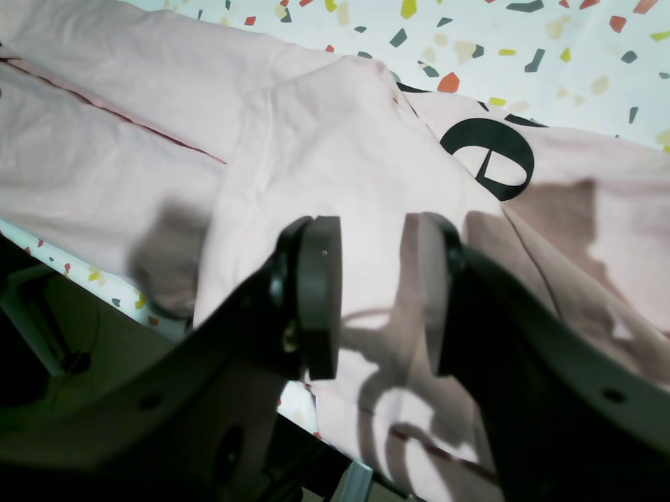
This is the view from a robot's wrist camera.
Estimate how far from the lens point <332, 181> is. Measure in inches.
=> 9.4in
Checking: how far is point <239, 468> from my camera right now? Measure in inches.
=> 2.9in
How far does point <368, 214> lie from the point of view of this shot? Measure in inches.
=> 9.0in
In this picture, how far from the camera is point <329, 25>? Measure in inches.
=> 10.6in
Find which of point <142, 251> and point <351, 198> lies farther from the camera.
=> point <142, 251>
